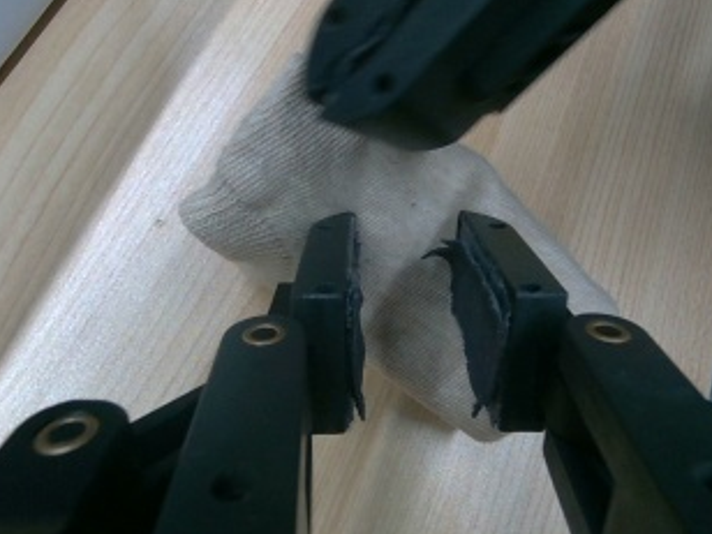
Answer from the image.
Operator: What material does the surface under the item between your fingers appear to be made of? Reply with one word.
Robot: Wood
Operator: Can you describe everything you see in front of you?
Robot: A beige, ribbed fabric item that looks like a sock is lying on a light wood-grain surface. My dark gripper is open above it, with worn, ragged pads on the inner faces of two of its fingers. Light reflects off the surface on the left side of the view.
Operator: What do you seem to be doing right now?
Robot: I seem to be reaching down to pick up a beige piece of fabric, possibly a sock, with my open gripper.
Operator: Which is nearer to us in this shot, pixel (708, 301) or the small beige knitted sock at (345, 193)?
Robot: The small beige knitted sock at (345, 193).
